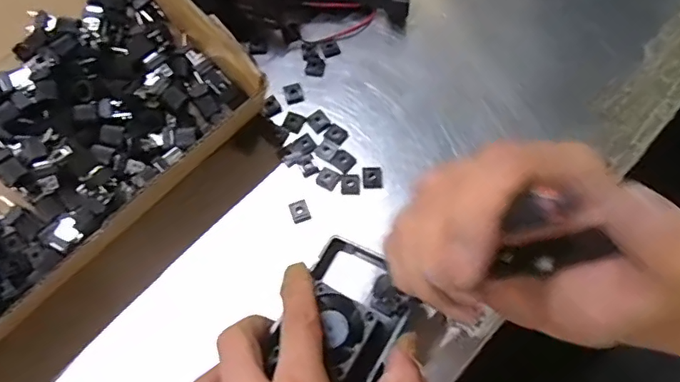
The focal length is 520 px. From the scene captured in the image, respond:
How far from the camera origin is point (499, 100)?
0.36 metres

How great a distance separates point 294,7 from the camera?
38.1 centimetres

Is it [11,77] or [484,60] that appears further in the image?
[484,60]

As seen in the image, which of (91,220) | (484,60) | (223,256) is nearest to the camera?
(91,220)

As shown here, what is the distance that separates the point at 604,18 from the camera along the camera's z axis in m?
0.40

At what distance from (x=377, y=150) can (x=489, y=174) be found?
19.2 cm

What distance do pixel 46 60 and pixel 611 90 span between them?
37.6cm

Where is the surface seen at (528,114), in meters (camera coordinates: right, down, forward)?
(0.129, -0.053, 0.356)

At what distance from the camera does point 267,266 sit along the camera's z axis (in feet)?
1.12

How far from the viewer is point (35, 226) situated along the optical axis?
12.69 inches

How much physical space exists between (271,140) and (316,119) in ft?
0.12

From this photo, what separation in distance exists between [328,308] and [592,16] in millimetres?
306

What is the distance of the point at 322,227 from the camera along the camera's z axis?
34.5 centimetres

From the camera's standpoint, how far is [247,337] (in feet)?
0.85

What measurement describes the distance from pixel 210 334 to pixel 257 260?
2.12 inches

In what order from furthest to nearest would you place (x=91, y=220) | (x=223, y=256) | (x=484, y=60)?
(x=484, y=60) → (x=223, y=256) → (x=91, y=220)

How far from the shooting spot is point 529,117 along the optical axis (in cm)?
35.5

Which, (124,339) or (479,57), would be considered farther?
(479,57)

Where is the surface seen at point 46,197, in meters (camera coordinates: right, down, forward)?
(-0.182, 0.004, 0.324)

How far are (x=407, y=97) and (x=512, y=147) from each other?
0.21 metres

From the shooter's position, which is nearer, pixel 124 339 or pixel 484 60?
pixel 124 339

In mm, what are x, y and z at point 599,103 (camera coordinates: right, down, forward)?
(181, -61, 362)

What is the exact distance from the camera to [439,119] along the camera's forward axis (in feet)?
1.19
